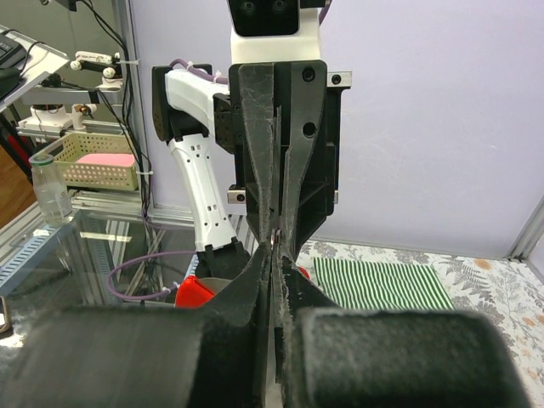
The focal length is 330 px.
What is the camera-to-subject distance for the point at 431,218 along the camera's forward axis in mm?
876

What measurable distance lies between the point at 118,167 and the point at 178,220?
0.237 metres

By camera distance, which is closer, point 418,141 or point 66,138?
point 418,141

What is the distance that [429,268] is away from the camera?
0.785m

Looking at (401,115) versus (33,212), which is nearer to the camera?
(401,115)

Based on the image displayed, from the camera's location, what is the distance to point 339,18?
648mm

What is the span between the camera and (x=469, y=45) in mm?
657

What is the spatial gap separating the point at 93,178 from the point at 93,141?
22.5 centimetres

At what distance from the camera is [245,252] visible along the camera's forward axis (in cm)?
58.1

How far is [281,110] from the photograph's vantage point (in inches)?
7.75

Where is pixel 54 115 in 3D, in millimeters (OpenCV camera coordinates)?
(-822, -346, 1229)

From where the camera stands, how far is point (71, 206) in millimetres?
806

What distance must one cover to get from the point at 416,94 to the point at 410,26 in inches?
5.33

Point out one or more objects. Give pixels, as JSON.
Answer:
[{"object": "keyring", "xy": [273, 236]}]

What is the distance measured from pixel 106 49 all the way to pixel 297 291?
7.948ft

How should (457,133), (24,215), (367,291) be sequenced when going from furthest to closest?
(24,215)
(457,133)
(367,291)

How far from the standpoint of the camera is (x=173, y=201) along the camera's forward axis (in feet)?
2.940

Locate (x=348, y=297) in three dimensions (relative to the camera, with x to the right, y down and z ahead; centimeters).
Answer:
(15.0, 18.4, 68.4)
